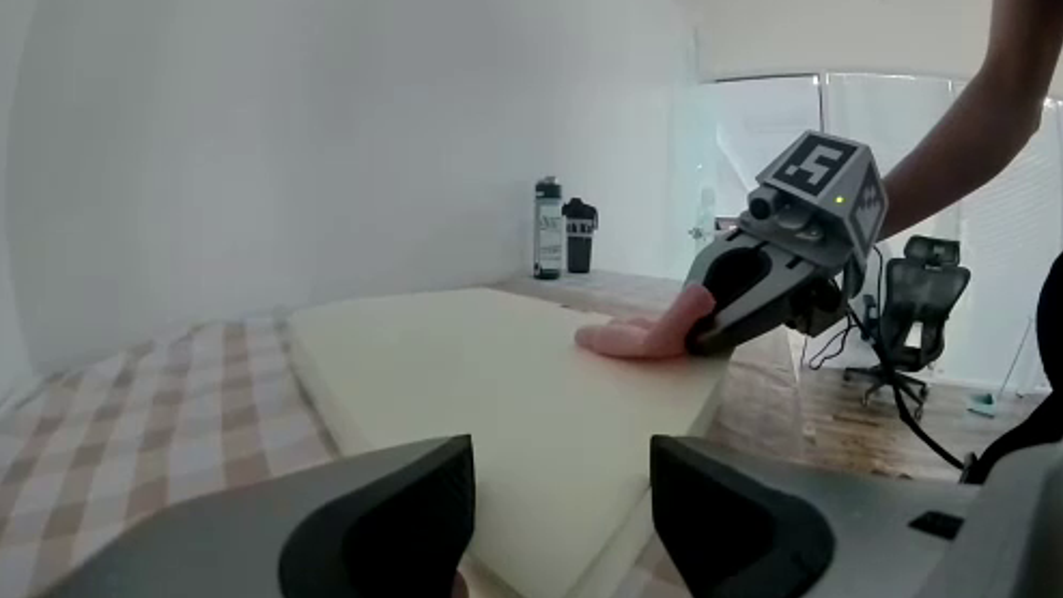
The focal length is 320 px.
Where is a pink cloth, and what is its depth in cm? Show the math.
Position in the image: (635, 338)
Edges: (599, 354), (713, 309)
Span in the image = sqrt((713 - 599)^2 + (354 - 309)^2) = 123 px
Physical span ≈ 8.2 cm
Distance = focal length * physical span / span in the image = 320 * 8.2 / 123 = 21.3 cm
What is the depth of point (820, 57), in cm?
177.3
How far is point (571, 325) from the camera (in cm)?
24.1
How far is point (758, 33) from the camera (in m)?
1.909
